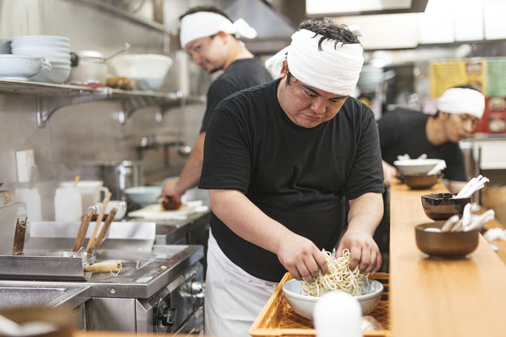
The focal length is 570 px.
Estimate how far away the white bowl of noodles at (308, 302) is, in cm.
142.7
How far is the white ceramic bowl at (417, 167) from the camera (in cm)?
301.0
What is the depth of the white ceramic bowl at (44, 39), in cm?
239.5
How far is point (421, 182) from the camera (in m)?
2.727
